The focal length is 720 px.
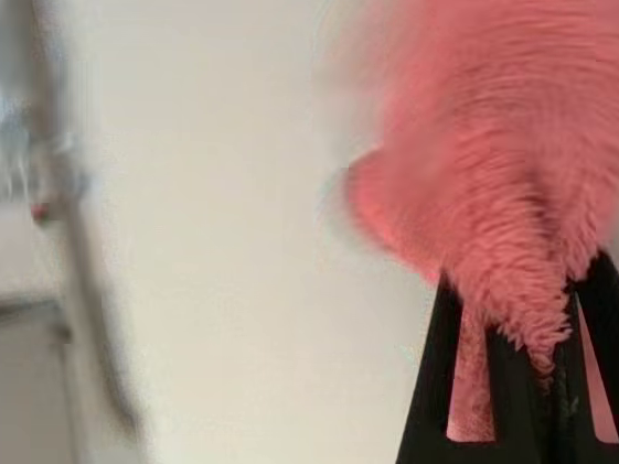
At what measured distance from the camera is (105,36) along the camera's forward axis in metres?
0.323

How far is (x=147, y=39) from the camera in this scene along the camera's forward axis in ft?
1.030

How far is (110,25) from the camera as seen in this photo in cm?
32.1

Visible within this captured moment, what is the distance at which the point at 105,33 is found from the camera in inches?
12.72

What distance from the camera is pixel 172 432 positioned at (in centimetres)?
35.6

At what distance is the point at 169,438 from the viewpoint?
14.09 inches

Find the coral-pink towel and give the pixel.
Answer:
(537, 72)
